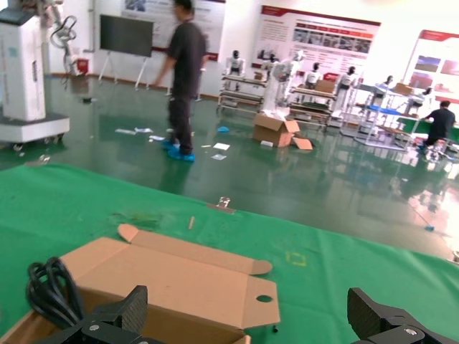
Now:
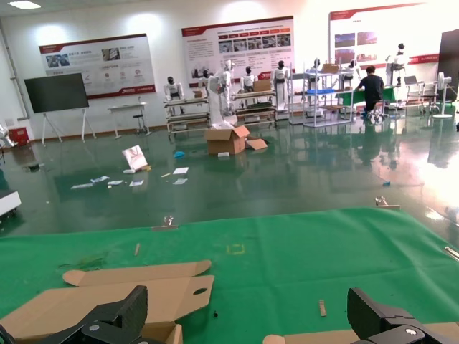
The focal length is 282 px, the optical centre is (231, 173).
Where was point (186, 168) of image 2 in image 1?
[227, 146]
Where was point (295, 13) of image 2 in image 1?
[384, 21]
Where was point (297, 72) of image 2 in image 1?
[365, 82]
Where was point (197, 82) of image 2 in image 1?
[261, 64]
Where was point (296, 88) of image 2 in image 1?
[359, 99]
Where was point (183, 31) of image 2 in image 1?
[263, 9]
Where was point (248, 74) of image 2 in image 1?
[314, 70]
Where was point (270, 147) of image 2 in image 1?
[313, 150]
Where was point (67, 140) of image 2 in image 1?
[121, 83]
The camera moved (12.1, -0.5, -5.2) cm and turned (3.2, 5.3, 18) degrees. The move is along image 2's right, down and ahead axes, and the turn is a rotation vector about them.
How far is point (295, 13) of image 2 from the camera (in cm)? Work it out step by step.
In image 1: (384, 21)
Lens distortion: small
Without the rotation = (384, 21) rotated by (-3.2, -5.3, -18) degrees = (301, 13)
Parallax in x = 301 - 295 = 6 px, too small to triangulate
Depth: about 600.9 cm
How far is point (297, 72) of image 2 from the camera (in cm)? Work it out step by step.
In image 1: (365, 82)
Lens distortion: small
Without the rotation = (365, 82) rotated by (-3.2, -5.3, -18) degrees = (303, 71)
Parallax in x = 303 - 297 = 6 px, too small to triangulate
Depth: about 633.8 cm
